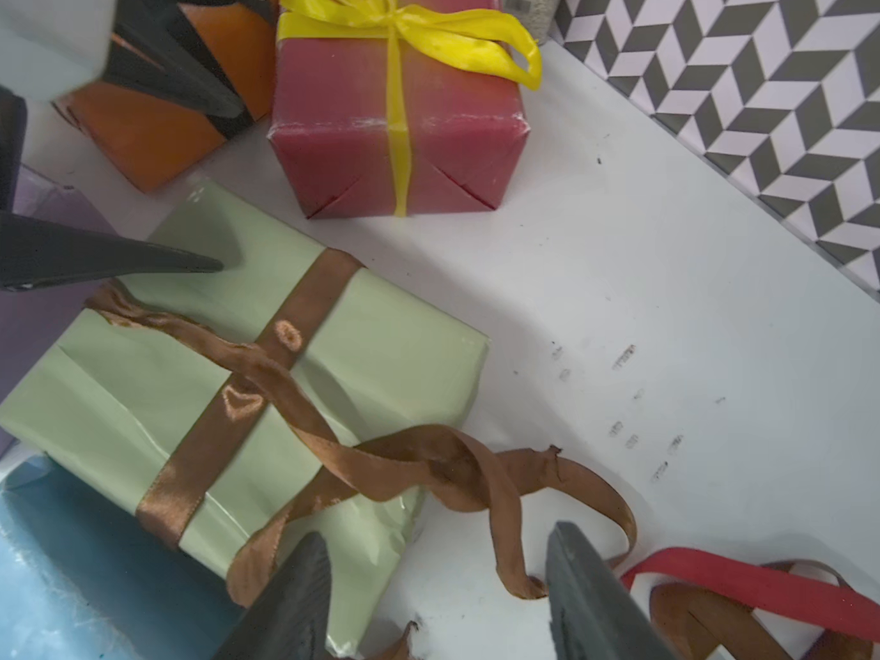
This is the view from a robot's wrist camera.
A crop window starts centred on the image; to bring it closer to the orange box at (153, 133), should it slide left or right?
left

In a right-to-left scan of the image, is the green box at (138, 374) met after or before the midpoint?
after

